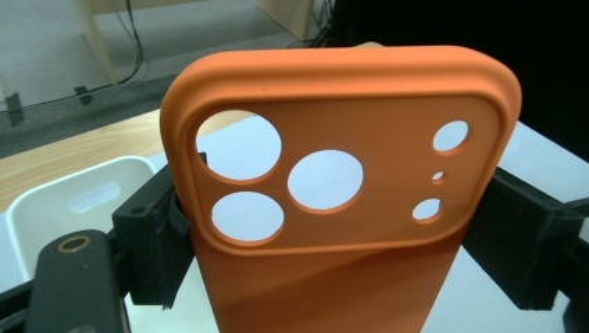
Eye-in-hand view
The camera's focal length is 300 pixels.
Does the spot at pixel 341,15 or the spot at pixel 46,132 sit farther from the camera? the spot at pixel 341,15
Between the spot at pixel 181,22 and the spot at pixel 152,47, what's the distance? roughly 35 centimeters
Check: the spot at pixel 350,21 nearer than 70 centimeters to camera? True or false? false
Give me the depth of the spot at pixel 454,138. roughly 48 centimeters
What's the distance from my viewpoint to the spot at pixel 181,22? roughly 196 centimeters
